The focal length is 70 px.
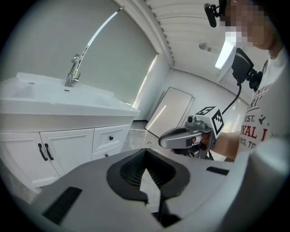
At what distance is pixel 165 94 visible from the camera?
2495 millimetres

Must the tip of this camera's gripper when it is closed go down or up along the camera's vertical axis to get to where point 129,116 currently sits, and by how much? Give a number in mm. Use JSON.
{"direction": "up", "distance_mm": 54}

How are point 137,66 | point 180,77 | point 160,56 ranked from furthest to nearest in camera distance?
point 180,77 > point 160,56 > point 137,66

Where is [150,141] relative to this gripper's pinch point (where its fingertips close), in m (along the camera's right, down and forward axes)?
(0.122, 0.654, 1.660)

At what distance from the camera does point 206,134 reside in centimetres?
13.8

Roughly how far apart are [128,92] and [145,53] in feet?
4.337

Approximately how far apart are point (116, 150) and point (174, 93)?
249.5 cm

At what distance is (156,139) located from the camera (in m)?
2.054

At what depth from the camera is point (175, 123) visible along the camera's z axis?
211.6 centimetres

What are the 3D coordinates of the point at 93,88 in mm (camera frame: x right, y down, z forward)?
(-556, -296, 596)

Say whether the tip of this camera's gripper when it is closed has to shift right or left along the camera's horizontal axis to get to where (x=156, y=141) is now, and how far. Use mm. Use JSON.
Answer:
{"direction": "right", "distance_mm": 321}

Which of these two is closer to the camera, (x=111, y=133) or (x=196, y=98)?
(x=111, y=133)

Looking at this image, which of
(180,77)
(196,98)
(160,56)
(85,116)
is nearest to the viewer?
(85,116)

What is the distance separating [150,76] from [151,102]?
112.2cm

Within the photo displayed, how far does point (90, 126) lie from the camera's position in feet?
1.065

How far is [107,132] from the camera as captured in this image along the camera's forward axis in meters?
0.446

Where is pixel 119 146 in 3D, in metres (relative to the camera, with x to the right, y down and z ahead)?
(-0.276, 0.327, 0.665)

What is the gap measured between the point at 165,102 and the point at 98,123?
234.1 cm

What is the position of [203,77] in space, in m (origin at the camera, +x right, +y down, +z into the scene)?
(2.401, -1.576, 2.091)

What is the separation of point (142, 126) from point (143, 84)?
150.9cm

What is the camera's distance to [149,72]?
85.08 inches

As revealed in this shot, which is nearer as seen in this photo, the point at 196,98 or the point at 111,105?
the point at 111,105

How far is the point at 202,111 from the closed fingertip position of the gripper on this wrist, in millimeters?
206

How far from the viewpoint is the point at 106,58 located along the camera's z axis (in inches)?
40.56

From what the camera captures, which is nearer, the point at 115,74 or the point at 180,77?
the point at 115,74

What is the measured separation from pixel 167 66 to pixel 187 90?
52.61 inches

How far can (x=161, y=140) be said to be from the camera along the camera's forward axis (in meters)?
0.157
